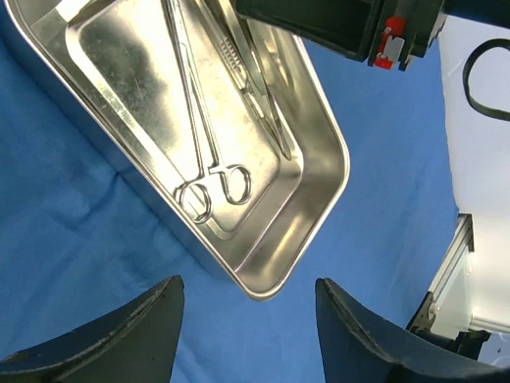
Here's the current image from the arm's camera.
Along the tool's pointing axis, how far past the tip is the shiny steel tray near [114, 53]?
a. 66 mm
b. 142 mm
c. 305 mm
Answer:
b
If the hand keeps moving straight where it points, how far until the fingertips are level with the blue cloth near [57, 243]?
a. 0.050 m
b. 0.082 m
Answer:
a
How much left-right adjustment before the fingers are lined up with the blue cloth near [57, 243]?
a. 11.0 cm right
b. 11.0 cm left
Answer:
b
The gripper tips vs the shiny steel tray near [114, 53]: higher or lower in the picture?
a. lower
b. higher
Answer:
a
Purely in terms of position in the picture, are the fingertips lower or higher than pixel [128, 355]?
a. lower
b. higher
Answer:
b
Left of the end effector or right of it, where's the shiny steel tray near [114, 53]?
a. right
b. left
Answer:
b
